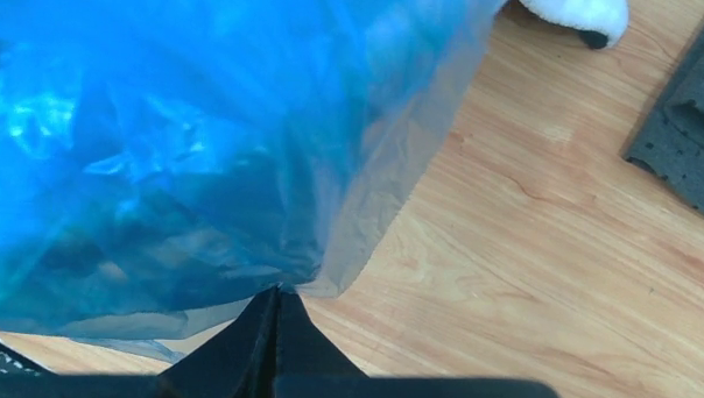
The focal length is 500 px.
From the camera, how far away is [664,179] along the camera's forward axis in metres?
0.34

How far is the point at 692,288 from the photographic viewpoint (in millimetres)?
344

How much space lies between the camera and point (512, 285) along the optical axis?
0.33 meters

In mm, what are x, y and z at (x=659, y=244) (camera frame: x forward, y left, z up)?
(347, -199, -31)

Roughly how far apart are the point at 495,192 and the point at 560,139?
57 millimetres

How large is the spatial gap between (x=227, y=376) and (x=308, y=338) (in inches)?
0.95

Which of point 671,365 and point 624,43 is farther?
point 624,43

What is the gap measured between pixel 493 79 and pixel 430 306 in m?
0.16

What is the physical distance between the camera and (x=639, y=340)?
1.102 feet

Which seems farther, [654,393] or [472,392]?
[654,393]

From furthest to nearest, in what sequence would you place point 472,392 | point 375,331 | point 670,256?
point 670,256
point 375,331
point 472,392

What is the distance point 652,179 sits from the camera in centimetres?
35.3

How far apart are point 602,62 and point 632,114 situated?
41 mm

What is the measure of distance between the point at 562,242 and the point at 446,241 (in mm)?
76

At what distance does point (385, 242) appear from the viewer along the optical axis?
33.1cm

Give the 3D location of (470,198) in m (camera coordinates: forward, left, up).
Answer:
(0.341, -0.077, 0.000)

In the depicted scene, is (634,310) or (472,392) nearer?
(472,392)

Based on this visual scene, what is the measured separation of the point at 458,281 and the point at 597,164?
122mm

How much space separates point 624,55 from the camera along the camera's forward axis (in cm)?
36.5

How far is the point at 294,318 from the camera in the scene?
4.33 inches

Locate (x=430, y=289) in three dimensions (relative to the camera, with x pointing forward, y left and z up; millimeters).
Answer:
(329, -50, -59)

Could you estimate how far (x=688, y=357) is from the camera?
33.7cm

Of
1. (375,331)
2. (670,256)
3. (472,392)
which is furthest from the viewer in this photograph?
(670,256)
